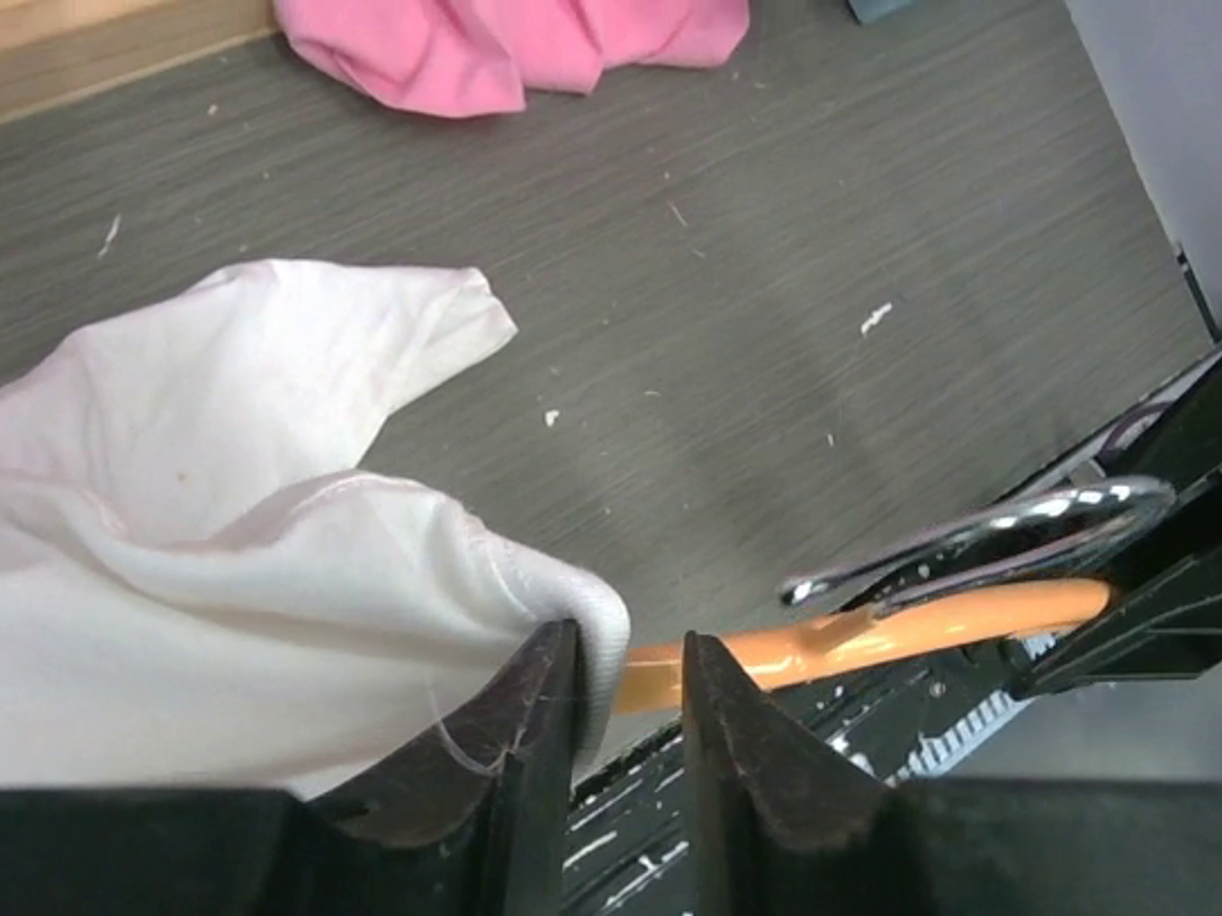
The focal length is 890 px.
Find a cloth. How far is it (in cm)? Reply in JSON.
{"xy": [446, 57], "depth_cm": 46.6}
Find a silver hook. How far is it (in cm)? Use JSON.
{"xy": [1036, 518], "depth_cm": 26.4}
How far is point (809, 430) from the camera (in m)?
0.568
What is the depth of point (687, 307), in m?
0.544
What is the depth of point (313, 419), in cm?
46.2
